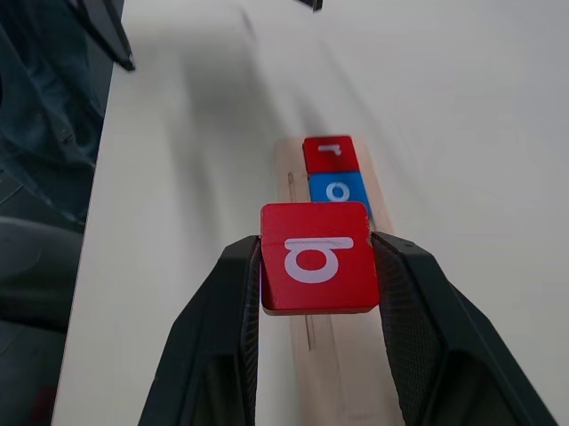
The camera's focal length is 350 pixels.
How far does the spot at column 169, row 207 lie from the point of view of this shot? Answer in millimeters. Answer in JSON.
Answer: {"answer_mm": 226}
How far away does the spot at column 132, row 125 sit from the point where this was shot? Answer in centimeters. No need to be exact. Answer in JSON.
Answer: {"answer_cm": 27}
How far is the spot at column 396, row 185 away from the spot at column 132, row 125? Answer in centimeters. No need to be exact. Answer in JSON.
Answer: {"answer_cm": 20}
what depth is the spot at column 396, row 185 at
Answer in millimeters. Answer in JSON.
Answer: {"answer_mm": 231}
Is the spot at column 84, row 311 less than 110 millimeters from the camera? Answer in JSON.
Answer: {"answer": false}
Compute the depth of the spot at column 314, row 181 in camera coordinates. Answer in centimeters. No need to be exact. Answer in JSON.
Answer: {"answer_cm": 22}
